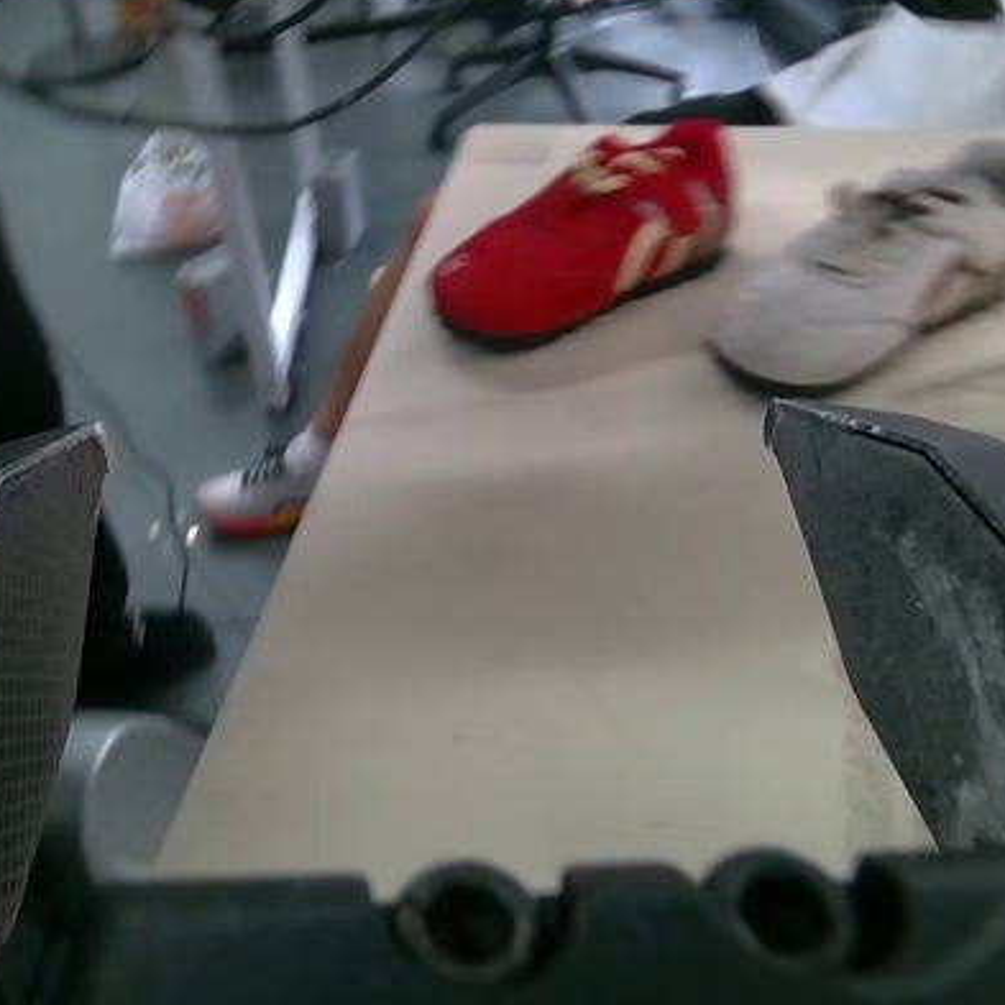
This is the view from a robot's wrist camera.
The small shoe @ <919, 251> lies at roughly 0.396 meters from the camera.
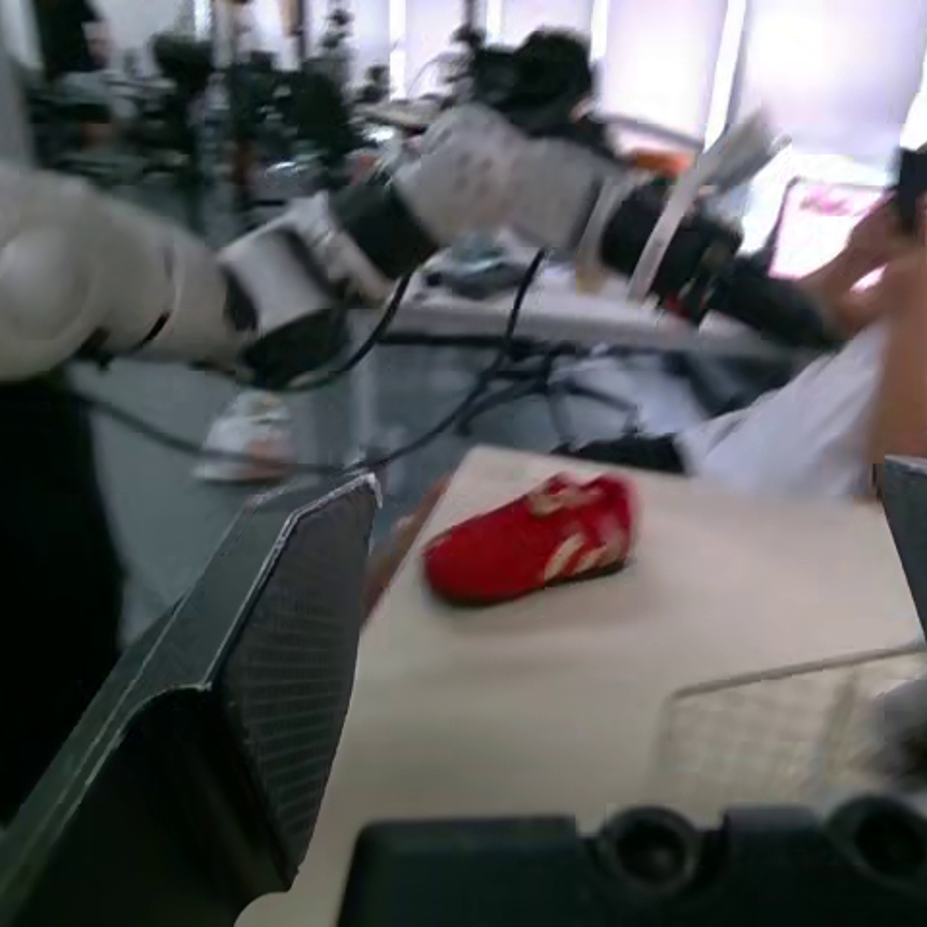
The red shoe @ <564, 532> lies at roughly 0.522 meters from the camera.
